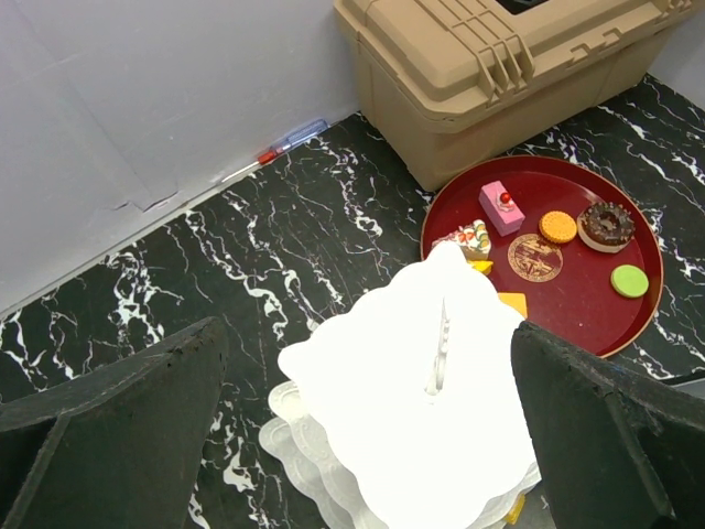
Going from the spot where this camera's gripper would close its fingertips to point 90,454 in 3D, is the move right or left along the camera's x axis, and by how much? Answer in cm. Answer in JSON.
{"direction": "left", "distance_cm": 4.8}

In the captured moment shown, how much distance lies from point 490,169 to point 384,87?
19.1 centimetres

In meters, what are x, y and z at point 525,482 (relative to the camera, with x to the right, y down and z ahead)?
(0.100, 0.125, 0.267)

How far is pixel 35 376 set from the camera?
0.591 meters

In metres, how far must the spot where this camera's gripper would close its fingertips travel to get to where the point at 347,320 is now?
0.169

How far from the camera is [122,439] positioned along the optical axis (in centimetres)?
9.0

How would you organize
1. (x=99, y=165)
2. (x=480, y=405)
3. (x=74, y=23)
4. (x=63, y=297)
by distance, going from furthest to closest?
1. (x=63, y=297)
2. (x=99, y=165)
3. (x=74, y=23)
4. (x=480, y=405)

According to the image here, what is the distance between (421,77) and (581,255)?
0.313 meters

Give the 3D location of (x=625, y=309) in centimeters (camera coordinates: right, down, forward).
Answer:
(33.8, 5.5, 57.1)

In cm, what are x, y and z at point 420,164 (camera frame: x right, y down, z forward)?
(9.0, -13.2, 63.0)

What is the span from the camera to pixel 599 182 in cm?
63.8

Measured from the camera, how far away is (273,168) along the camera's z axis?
714mm

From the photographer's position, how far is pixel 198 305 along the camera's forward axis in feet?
2.034

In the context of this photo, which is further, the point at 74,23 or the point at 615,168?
the point at 615,168

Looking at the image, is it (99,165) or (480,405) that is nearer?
(480,405)

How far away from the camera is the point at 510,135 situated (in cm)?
64.5

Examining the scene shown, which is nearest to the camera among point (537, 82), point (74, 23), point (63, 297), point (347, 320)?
point (347, 320)

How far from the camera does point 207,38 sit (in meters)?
0.564

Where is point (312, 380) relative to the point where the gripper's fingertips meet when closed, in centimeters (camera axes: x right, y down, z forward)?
(-2.9, 5.3, 14.8)

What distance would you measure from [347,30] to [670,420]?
60.5 centimetres

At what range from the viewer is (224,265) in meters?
0.645

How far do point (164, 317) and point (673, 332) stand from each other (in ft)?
2.078

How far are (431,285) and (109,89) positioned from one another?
44.5 cm

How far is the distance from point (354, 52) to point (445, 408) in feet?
1.615

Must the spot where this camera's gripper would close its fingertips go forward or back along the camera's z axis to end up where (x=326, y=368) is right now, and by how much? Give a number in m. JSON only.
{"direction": "forward", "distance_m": 0.152}

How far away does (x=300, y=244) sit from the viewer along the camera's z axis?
0.652 meters

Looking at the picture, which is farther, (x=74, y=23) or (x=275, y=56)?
(x=275, y=56)
